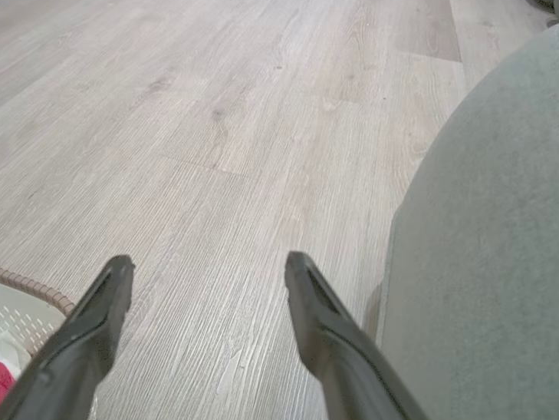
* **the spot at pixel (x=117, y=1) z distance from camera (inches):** 43.3
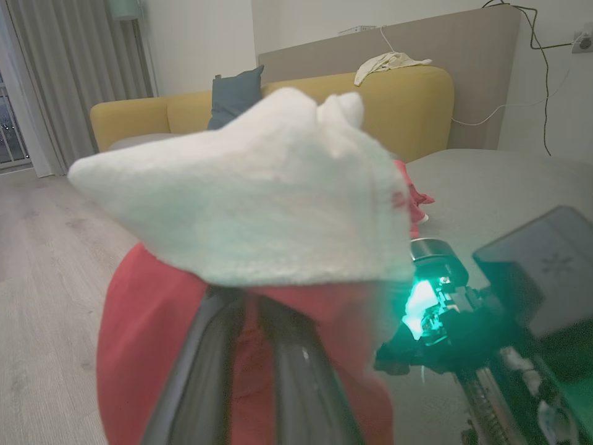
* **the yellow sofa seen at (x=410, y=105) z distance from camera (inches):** 51.2
